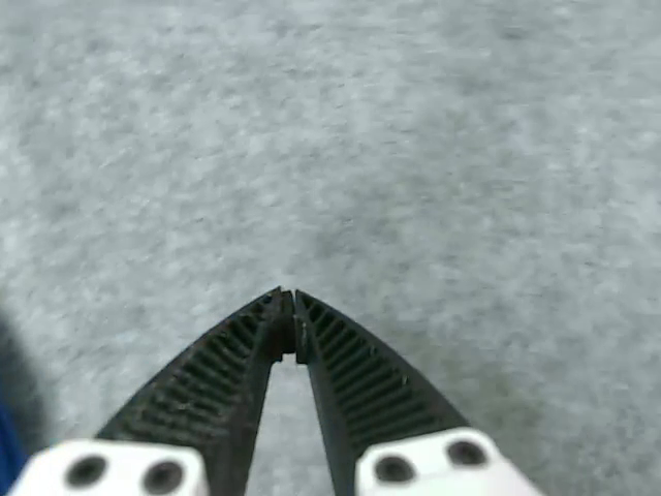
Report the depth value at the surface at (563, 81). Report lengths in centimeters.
Approx. 18.7 centimeters
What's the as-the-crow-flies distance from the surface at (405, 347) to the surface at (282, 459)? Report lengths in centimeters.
Approx. 5.7 centimeters
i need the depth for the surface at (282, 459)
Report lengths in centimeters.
Approx. 16.0 centimeters
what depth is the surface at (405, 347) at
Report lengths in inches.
Approx. 6.6 inches
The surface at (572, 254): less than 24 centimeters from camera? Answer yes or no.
Yes
